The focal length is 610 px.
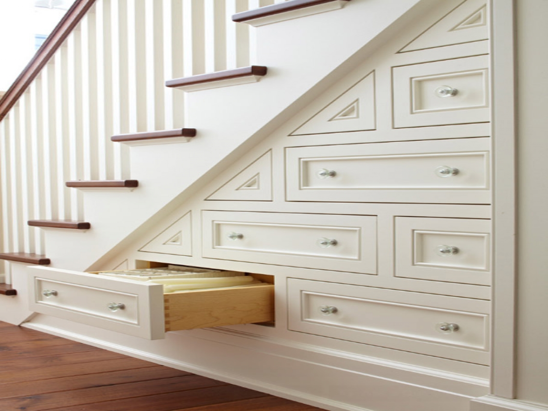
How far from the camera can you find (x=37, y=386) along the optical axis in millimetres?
1675

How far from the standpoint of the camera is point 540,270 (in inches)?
44.2

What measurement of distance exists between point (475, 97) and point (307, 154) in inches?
17.1

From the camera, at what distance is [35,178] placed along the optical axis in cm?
241

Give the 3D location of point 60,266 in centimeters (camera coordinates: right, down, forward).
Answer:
(-75, 22, 215)

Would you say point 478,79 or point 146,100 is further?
point 146,100

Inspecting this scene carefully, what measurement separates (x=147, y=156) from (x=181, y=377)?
651mm

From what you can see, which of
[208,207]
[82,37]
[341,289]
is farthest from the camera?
[82,37]

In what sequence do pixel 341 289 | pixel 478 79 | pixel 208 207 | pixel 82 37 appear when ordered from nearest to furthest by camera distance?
pixel 478 79
pixel 341 289
pixel 208 207
pixel 82 37

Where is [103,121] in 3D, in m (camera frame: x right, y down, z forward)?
(-0.59, -0.29, 2.14)

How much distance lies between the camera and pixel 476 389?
1251 mm

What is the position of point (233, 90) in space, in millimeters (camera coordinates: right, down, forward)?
(-106, -301, 1612)

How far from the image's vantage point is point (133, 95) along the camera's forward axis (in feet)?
6.62

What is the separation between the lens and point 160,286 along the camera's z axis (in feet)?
4.52

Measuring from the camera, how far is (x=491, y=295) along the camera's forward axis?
1.18 m

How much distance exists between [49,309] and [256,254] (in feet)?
1.91

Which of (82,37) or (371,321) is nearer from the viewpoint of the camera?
(371,321)

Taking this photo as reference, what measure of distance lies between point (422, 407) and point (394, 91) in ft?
2.28

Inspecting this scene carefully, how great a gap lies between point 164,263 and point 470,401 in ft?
3.51

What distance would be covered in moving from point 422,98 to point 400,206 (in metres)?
0.24

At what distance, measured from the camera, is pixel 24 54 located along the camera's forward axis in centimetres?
318

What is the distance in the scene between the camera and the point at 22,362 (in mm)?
1900
